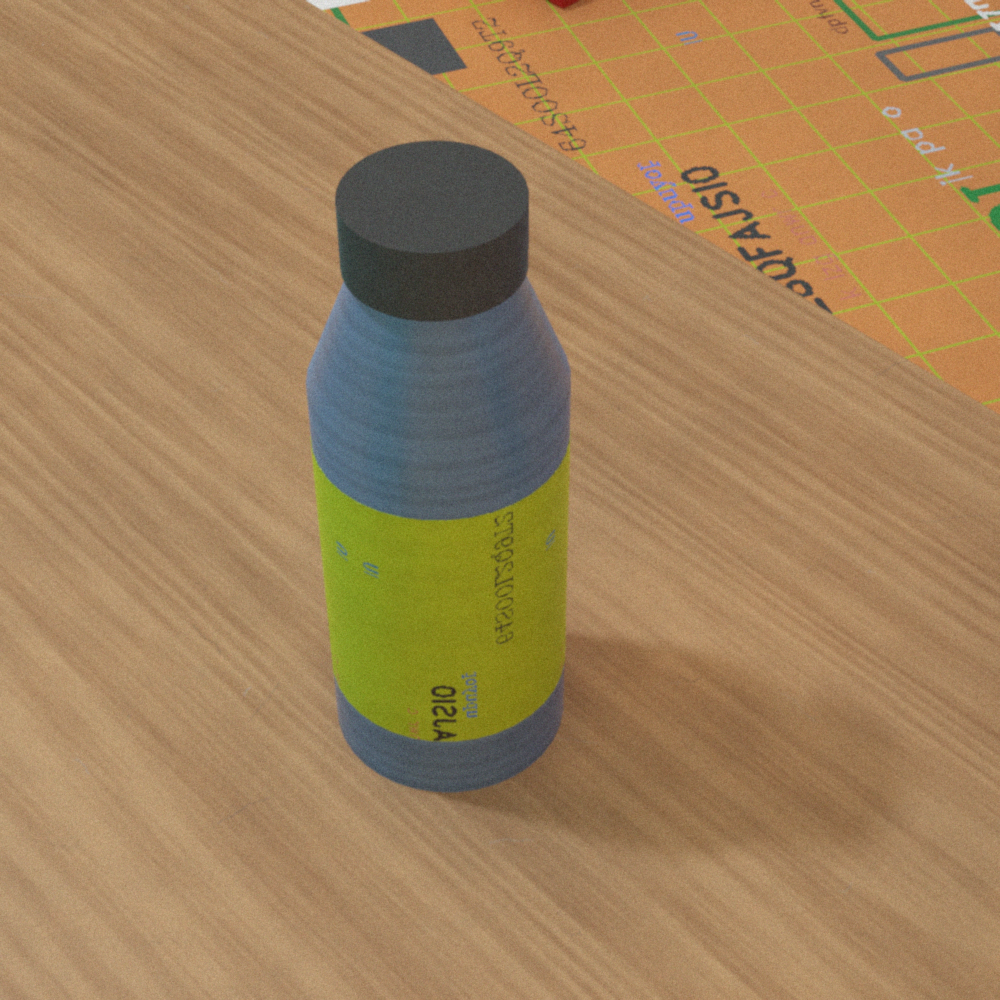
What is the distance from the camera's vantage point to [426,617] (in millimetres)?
342

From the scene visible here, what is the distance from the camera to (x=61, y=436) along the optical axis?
44.8 centimetres

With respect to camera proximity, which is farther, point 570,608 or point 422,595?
point 570,608

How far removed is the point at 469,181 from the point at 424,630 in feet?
0.262

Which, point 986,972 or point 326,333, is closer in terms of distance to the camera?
point 326,333

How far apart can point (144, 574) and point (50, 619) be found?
0.85 inches

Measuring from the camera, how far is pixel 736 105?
546 mm

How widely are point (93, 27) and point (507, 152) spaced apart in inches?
5.35

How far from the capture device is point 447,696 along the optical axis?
35.6 centimetres

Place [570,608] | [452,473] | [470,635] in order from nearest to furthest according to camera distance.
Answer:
1. [452,473]
2. [470,635]
3. [570,608]

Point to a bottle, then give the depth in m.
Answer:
[441, 472], 0.318 m

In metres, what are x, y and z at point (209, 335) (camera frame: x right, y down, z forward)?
(-0.069, -0.039, 0.474)

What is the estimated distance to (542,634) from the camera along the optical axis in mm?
357

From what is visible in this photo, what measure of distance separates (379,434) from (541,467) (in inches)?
1.13

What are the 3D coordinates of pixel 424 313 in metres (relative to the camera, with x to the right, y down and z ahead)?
(-0.012, -0.029, 0.305)

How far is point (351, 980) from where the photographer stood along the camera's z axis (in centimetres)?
34.6

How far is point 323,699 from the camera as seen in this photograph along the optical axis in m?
0.392

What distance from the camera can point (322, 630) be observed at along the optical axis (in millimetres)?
405
